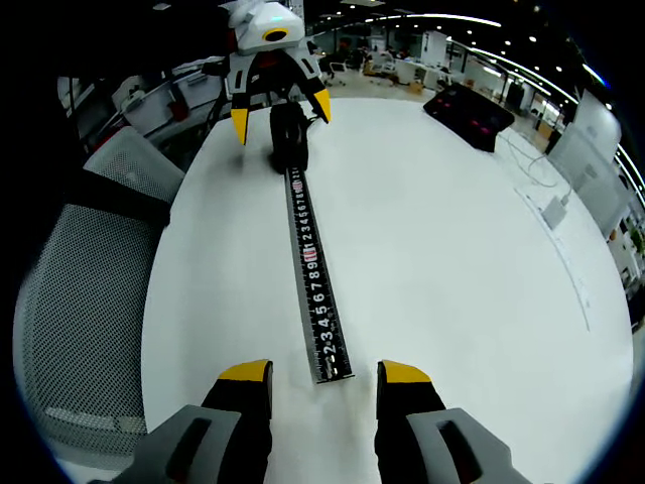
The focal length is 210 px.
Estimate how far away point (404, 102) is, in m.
0.463
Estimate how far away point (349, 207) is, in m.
0.226
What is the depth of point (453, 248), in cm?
19.2
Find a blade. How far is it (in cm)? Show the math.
Pixel: (314, 292)
Edge pixels: (295, 278), (327, 270)
Size in pixels = sqrt((327 - 295)**2 + (278 - 270)**2) = 33 px
Physical size ~ 2.8 cm
Depth = focal length * physical size / size in pixels = 210 * 2.8 / 33 = 17.8 cm
